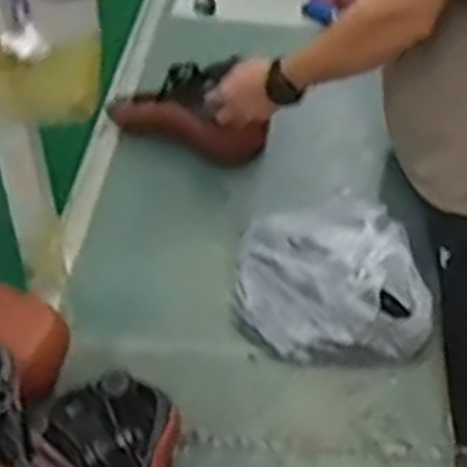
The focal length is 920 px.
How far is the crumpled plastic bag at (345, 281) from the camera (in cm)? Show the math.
Opposite edges: (233, 294), (433, 295)
Real span ≈ 26.1 cm
Span in the image = √((433 − 233)² + (295 − 294)²) = 200 px
Depth = focal length × real span ÷ span in the image = 920 × 26.1 ÷ 200 = 120.1 cm
